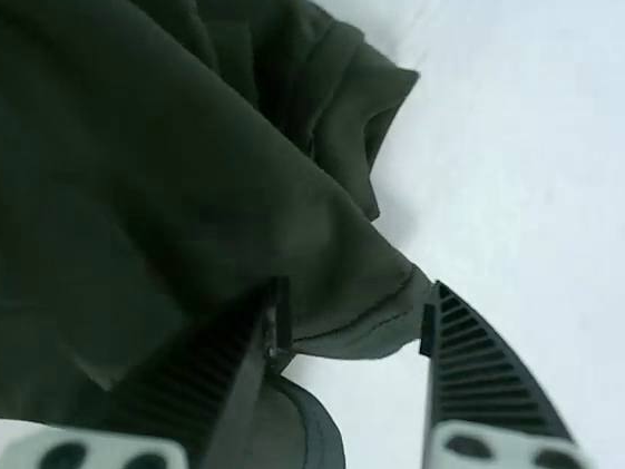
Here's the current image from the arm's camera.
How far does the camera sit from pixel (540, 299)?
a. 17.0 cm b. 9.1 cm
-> a. 17.0 cm
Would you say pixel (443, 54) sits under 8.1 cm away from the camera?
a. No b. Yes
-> a. No
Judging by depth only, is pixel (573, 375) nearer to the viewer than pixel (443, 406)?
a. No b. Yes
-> a. No
